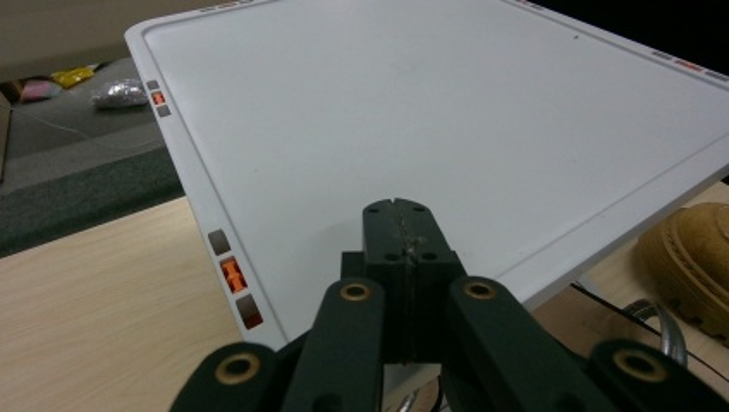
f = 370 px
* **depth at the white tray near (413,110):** 6.7 in
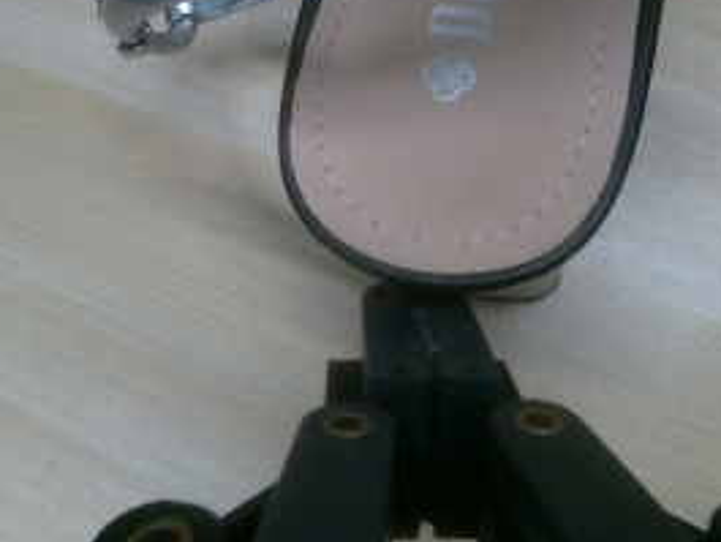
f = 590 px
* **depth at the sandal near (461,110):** 3.6 in
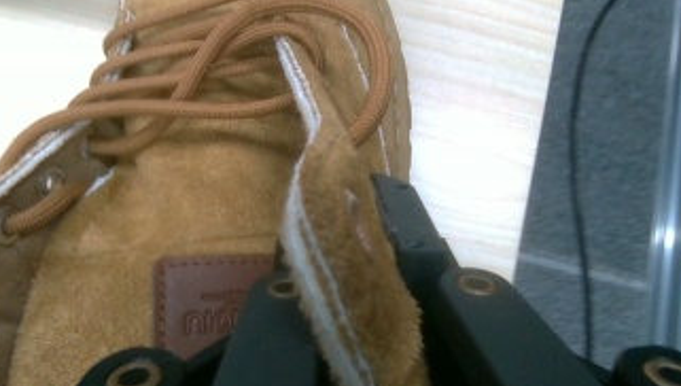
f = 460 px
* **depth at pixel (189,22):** 6.9 in
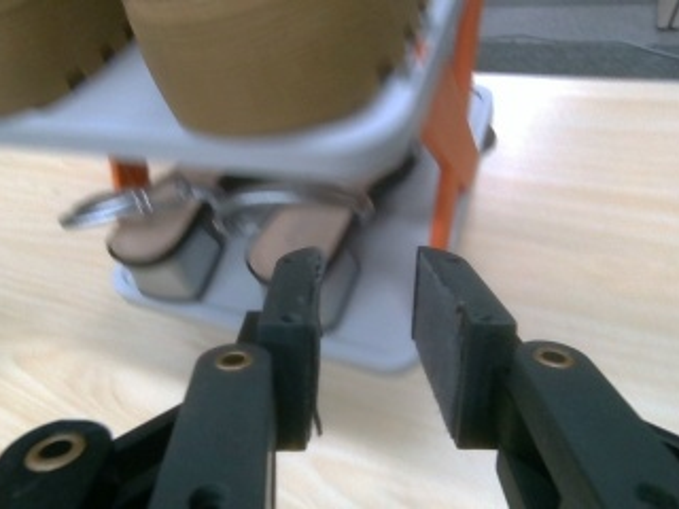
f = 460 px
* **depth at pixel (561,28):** 58.5 in
